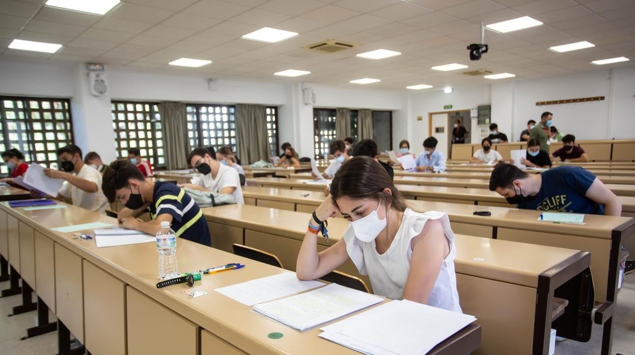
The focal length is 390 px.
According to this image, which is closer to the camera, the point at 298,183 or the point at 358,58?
the point at 298,183

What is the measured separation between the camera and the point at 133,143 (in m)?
8.65

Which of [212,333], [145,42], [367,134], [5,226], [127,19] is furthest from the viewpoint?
[367,134]

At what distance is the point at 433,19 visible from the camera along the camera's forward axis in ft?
17.4

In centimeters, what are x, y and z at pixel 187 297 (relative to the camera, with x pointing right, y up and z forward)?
(-42, -39, 128)

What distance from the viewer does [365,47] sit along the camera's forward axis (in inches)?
265

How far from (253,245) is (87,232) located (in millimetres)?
983

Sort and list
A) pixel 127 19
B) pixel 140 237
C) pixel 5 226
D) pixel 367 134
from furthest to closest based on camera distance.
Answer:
pixel 367 134
pixel 127 19
pixel 5 226
pixel 140 237

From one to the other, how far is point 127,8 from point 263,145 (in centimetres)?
623

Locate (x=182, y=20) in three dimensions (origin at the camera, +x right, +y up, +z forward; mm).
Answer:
(-1704, 1980, 4973)

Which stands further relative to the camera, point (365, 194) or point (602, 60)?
point (602, 60)

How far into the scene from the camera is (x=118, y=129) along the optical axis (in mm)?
8438

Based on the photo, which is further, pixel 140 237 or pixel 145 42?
pixel 145 42

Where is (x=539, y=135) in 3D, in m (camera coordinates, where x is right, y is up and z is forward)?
(3.83, 0.73, 6.82)

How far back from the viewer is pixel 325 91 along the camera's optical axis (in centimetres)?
1136

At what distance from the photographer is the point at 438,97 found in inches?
521

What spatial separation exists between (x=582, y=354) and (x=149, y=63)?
7.61 metres

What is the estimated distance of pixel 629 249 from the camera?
114 inches

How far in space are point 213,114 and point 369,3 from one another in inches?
247

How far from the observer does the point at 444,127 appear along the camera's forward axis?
13531mm

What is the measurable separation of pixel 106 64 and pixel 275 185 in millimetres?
4378

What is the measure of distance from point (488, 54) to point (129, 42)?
6.36 metres

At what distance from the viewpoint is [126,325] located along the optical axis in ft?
5.15
